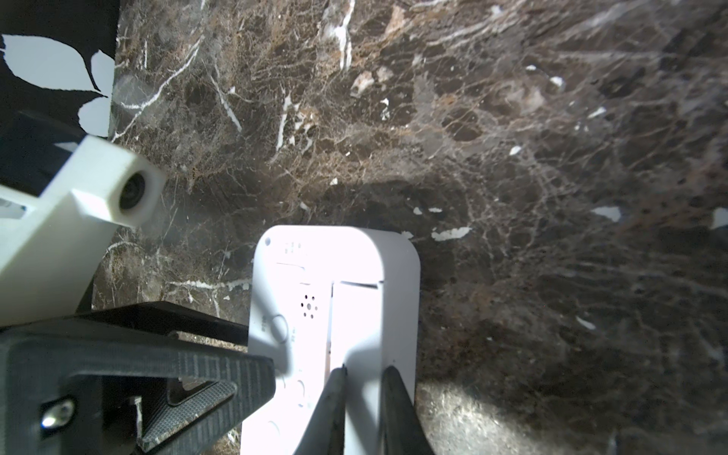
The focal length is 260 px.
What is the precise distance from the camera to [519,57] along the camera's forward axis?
0.116 meters

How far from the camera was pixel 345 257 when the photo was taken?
0.325 feet

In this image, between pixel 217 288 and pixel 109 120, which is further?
pixel 109 120

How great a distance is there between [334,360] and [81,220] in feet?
0.393

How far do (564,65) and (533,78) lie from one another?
0.036ft

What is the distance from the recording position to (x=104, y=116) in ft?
1.463

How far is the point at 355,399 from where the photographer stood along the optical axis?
0.299 feet

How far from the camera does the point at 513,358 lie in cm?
10.9

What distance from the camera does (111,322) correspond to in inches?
4.77

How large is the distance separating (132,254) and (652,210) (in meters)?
0.464

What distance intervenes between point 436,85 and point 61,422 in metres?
0.193

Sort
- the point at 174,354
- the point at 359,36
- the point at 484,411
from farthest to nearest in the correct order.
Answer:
the point at 359,36
the point at 484,411
the point at 174,354

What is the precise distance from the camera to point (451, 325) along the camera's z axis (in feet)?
0.404

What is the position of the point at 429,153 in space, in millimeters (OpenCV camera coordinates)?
(36, -39, 134)

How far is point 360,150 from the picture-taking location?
0.516 feet

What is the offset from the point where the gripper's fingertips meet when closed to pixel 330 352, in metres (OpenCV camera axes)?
(-0.012, -0.008, 0.005)

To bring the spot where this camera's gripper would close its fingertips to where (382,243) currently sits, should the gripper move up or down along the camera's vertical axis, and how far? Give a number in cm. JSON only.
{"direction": "up", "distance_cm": 4.7}

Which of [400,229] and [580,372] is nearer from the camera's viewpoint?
[580,372]

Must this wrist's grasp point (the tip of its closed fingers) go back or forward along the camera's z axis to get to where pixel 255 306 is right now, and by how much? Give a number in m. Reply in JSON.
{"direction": "forward", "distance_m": 0.031}

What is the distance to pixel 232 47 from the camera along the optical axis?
0.781 ft

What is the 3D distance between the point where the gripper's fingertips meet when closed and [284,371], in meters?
0.039

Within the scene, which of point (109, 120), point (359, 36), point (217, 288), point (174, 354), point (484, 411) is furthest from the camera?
point (109, 120)

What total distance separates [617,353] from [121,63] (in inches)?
24.75

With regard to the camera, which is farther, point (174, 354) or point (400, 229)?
point (400, 229)

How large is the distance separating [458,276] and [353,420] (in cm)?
7.3

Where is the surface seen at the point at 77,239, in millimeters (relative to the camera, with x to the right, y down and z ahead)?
(-121, 2, 109)

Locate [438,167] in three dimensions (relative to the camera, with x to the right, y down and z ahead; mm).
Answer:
(40, -32, 131)
